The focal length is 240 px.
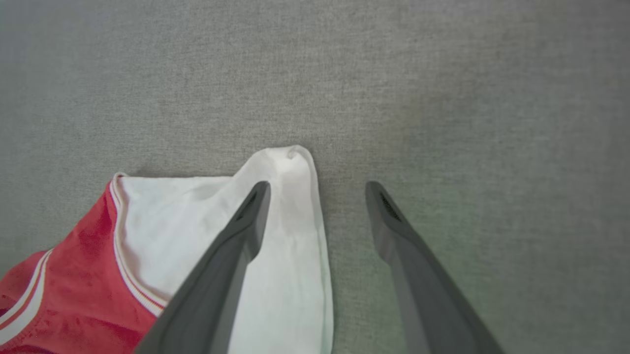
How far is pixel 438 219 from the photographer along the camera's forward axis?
12.3 centimetres

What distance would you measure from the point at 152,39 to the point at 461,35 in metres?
0.210

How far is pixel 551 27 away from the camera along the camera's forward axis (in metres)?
0.116

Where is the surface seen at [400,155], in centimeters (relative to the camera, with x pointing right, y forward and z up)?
(4.6, 12.9, 1.0)

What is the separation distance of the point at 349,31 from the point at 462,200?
11.4cm

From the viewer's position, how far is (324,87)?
14.1 cm

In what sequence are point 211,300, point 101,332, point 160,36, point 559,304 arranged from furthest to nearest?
point 160,36 → point 101,332 → point 559,304 → point 211,300

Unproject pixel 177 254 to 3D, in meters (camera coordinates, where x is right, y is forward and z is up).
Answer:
(-0.082, 0.142, -0.048)

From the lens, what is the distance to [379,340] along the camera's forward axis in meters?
0.128

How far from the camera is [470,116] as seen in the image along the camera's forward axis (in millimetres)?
122

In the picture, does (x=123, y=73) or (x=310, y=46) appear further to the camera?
(x=123, y=73)

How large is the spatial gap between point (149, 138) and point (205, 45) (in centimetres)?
7.6

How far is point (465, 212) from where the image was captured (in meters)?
0.120

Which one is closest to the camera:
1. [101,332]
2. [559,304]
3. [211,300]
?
[211,300]

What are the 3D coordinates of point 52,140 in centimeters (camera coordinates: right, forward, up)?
(-22.7, 19.7, 2.9)

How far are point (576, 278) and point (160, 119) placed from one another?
0.258 meters

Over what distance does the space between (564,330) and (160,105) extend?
271 mm

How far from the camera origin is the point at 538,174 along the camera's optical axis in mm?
114

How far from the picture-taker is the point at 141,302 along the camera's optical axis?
143mm

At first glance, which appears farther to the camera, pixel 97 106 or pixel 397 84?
pixel 97 106

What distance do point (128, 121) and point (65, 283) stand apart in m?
0.119

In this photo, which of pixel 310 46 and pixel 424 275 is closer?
pixel 424 275

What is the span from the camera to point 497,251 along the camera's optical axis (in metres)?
0.116
